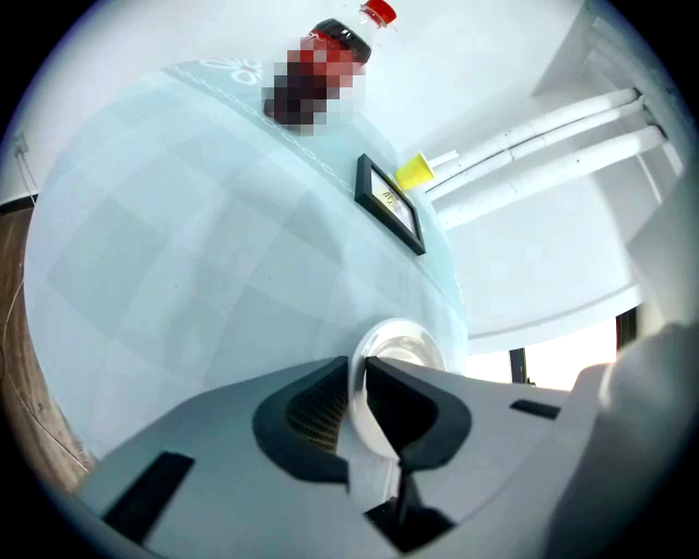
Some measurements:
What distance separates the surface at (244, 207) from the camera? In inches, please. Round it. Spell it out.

four inches

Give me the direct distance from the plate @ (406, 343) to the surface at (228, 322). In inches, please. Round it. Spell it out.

six inches

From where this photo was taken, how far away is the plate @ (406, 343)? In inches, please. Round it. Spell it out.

six inches

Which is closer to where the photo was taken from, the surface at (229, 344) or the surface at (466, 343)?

the surface at (229, 344)

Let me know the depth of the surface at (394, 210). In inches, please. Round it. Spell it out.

nine inches

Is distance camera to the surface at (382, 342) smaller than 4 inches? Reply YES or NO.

NO

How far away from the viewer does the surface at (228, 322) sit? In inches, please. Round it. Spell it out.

three inches

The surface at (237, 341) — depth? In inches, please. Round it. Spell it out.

three inches

